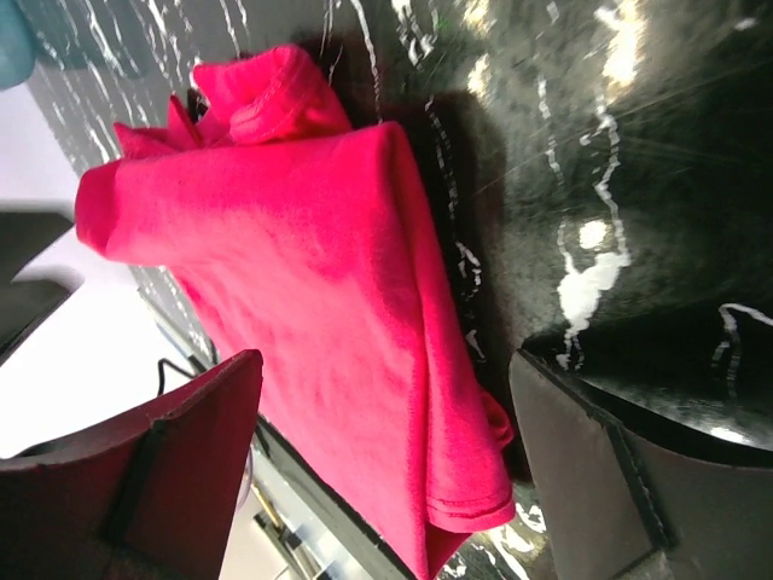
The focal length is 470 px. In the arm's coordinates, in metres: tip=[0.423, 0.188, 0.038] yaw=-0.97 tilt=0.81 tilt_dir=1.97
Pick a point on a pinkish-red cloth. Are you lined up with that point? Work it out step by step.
Pinkish-red cloth: at (288, 220)
Spot straight below the gripper: (396, 348)
Error right in the picture ≈ -0.039 m
Error up in the picture ≈ 0.035 m
Picture right, in the arm's axes = (cos(yaw), sin(yaw)) = (cos(-0.97), sin(-0.97)) = (0.565, -0.825)
Picture up, in the arm's axes = (-sin(yaw), cos(yaw)) = (0.825, 0.565)
Move = error right · picture right + error up · picture up = -0.039 · (0.565, -0.825) + 0.035 · (0.825, 0.565) = (0.007, 0.052) m
Goal = tip + move = (0.423, 0.188) + (0.007, 0.052) = (0.430, 0.240) m
Distance to move = √(0.007² + 0.052²) = 0.052 m
Lined up (within 0.02 m)? 0.052 ≥ 0.02, so no
